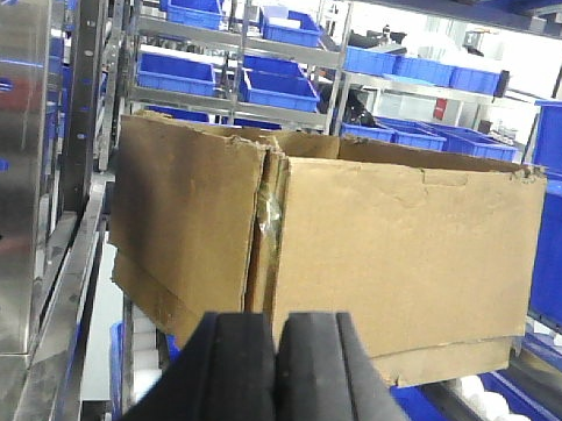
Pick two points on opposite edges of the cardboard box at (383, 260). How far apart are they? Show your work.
Actual size ≈ 44.3 cm
Edge pixels: (113, 216), (530, 285)
Size in the image = √((530 - 113)² + (285 - 216)²) = 423 px
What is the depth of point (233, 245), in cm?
42.3
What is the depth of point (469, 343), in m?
0.54
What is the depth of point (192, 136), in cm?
48.4
